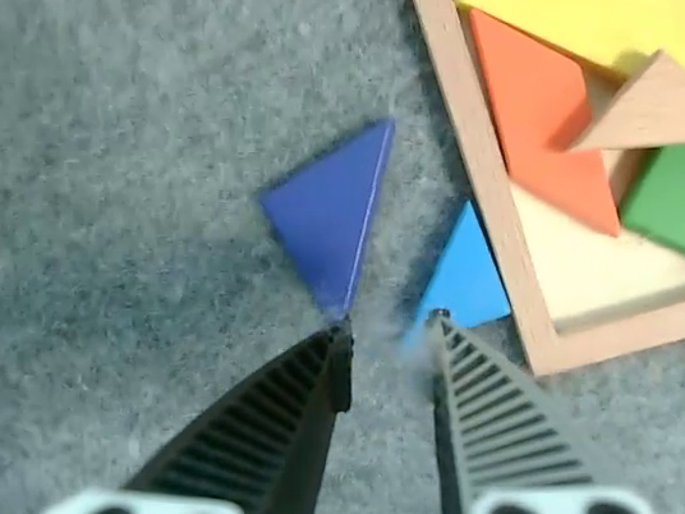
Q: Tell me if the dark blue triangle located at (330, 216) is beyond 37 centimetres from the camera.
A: No
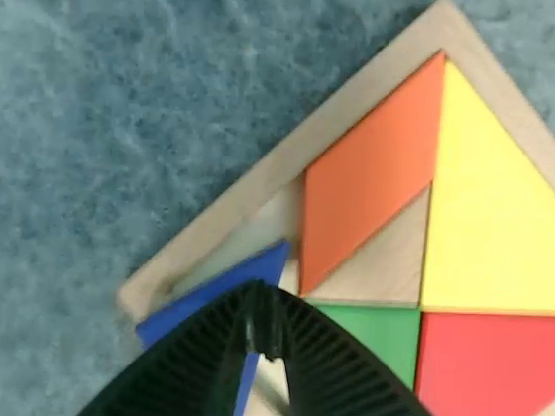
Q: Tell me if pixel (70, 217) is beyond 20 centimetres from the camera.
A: No
